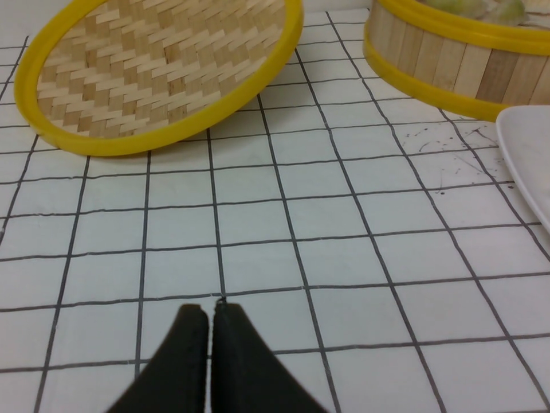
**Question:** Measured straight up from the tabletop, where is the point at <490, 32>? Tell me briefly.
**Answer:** Its height is 6.7 cm.

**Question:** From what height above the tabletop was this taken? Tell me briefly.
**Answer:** It's 23.5 cm up.

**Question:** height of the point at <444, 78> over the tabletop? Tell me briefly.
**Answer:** Its height is 2.4 cm.

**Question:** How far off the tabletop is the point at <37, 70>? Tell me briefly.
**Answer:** Its height is 2.0 cm.

